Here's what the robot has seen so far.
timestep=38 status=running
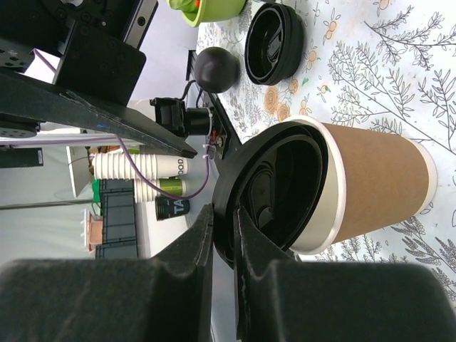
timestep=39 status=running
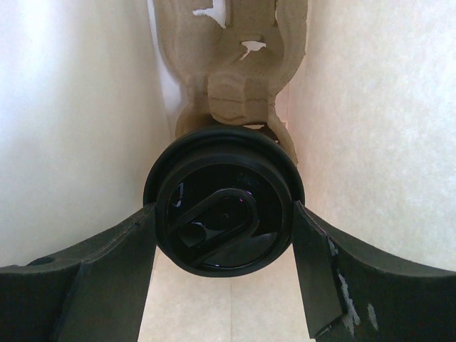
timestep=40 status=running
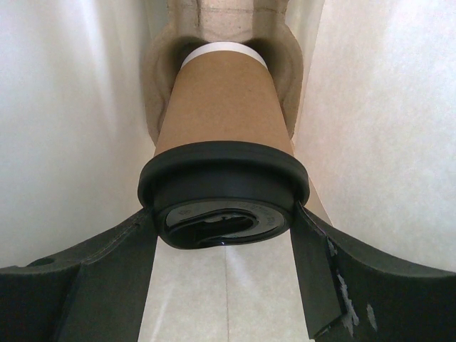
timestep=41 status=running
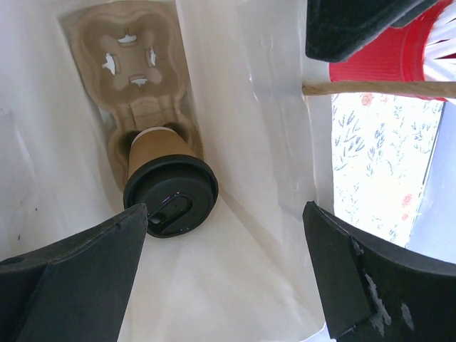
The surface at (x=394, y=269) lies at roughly 69 millimeters from the camera.
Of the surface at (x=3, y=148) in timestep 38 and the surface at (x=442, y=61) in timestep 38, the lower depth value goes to the surface at (x=442, y=61) in timestep 38.
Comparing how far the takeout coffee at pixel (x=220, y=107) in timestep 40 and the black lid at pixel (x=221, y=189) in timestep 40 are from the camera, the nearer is the black lid.
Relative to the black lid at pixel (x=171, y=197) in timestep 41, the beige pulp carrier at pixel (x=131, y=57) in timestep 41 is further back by 62 millimeters.
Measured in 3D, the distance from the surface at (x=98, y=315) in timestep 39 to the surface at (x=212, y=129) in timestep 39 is 93 millimeters.
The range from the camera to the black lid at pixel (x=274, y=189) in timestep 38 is 177 millimeters.
